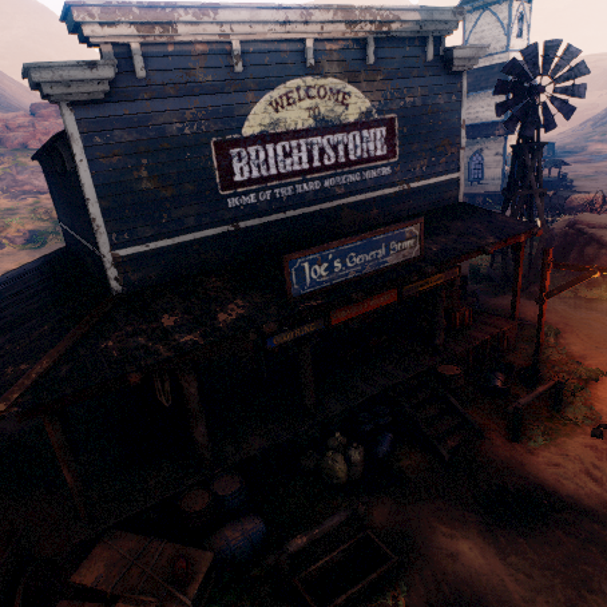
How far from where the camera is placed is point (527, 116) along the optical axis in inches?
617

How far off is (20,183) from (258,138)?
40.7m

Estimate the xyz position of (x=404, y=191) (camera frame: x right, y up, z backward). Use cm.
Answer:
(259, 293, -1165)

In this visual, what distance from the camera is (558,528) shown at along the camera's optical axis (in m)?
7.50

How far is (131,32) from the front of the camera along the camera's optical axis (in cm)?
697

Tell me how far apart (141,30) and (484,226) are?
8.81 metres

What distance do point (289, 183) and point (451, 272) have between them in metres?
4.30

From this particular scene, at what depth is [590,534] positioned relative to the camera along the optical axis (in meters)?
7.37

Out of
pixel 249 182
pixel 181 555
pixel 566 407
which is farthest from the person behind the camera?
pixel 566 407

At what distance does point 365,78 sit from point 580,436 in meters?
9.14

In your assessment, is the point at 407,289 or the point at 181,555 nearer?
the point at 181,555

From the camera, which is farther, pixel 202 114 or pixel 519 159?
pixel 519 159

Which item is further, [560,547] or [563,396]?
[563,396]

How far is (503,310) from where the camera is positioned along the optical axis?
15159 mm

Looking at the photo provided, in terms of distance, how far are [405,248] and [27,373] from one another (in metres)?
7.39

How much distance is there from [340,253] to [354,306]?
124 centimetres

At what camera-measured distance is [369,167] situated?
10.8 m

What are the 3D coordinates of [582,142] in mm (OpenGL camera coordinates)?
(37960, 22132, -63437)

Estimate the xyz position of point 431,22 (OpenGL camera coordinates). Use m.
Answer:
(2.93, 6.59, -10.55)

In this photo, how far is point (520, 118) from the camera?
15.4 m

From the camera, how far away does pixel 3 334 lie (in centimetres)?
792

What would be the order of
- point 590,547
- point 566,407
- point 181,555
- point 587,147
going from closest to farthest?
point 181,555
point 590,547
point 566,407
point 587,147

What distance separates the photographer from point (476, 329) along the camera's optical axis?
489 inches
